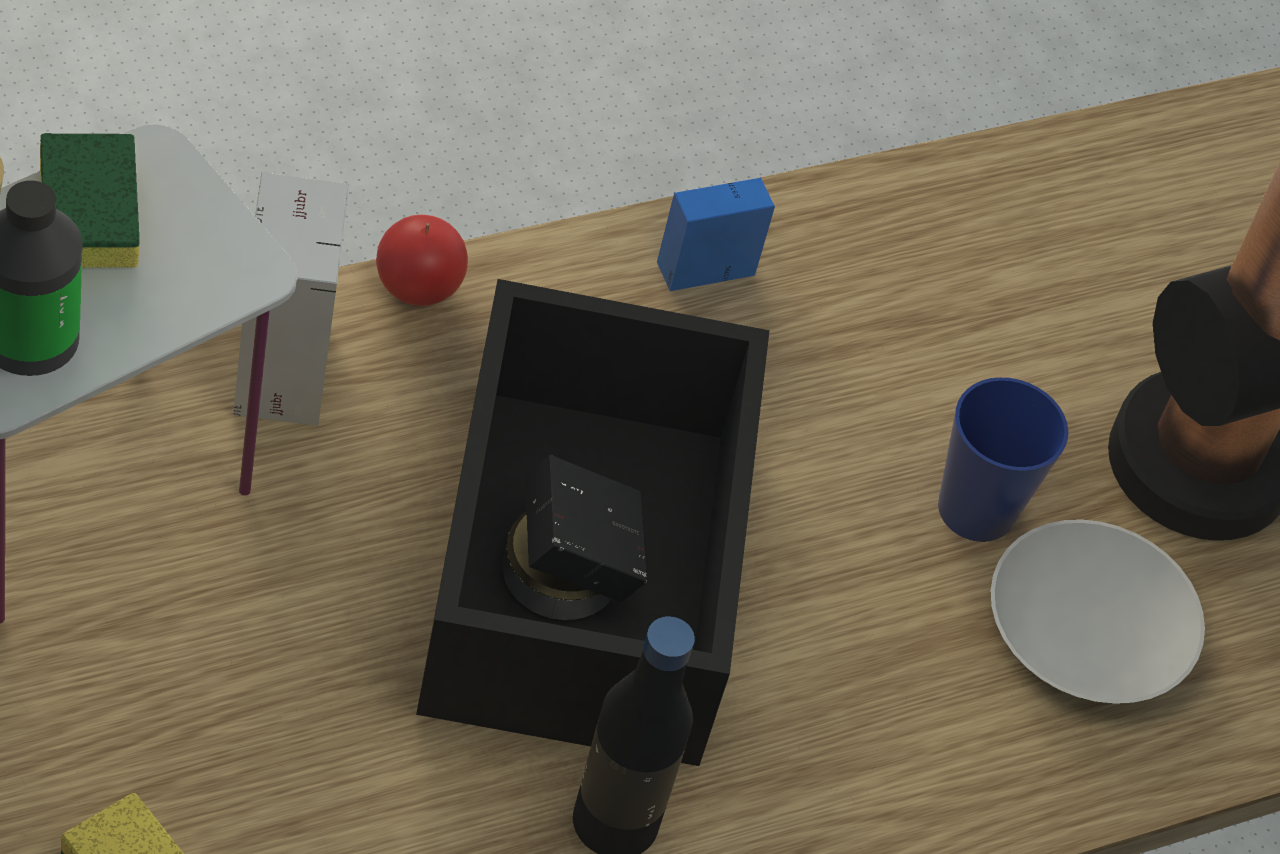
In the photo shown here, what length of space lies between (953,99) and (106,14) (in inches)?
40.32

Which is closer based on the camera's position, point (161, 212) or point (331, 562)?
point (161, 212)

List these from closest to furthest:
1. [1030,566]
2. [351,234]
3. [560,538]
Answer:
1. [560,538]
2. [1030,566]
3. [351,234]

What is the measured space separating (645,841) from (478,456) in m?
0.288

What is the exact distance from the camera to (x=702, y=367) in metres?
2.373

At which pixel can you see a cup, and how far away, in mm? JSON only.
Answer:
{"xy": [998, 455], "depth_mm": 2429}

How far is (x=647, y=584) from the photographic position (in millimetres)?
2345

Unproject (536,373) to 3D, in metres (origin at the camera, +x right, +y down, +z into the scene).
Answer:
(-0.076, -0.039, 2.400)

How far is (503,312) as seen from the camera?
7.623 feet

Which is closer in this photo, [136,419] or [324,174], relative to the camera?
[136,419]

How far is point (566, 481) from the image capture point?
2271mm

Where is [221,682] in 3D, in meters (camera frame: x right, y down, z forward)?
(-0.289, 0.176, 2.243)

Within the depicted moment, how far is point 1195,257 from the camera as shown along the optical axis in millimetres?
2625

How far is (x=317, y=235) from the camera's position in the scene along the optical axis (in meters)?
2.278

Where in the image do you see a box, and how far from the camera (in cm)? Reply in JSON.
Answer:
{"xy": [309, 309], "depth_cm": 227.9}

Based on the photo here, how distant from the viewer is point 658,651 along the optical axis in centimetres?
203.6

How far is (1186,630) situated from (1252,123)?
54.9cm

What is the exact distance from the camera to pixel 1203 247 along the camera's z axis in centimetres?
263.3

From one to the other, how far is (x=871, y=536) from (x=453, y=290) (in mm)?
364
